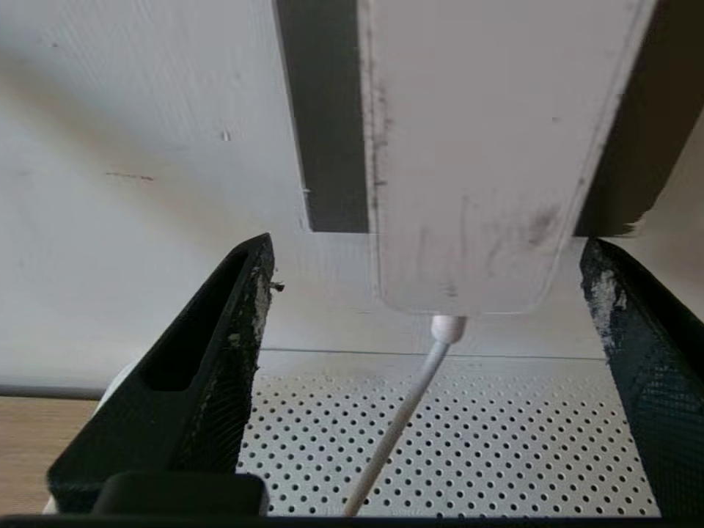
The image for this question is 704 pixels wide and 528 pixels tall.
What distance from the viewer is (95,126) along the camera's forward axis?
12.8 centimetres

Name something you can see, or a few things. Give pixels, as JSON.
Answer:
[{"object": "adapter", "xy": [476, 161]}]

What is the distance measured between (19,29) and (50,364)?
0.498 feet

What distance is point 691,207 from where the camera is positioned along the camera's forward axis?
0.116 meters

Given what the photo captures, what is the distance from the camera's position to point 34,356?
0.214 meters

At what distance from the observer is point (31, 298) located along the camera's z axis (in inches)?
7.22

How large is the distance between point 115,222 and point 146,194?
0.017 meters

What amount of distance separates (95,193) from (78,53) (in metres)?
0.042

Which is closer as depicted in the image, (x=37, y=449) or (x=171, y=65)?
(x=171, y=65)

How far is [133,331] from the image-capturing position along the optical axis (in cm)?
19.4

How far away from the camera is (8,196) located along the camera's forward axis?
0.149 meters

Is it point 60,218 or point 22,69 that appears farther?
point 60,218

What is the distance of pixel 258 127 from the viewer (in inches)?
4.87

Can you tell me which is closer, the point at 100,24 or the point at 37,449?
the point at 100,24

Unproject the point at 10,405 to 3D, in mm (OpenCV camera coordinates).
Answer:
(-150, 63, 223)

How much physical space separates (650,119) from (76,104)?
0.134 m

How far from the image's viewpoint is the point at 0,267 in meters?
0.172

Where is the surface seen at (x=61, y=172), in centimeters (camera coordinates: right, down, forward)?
(-8.0, -2.5, 14.0)
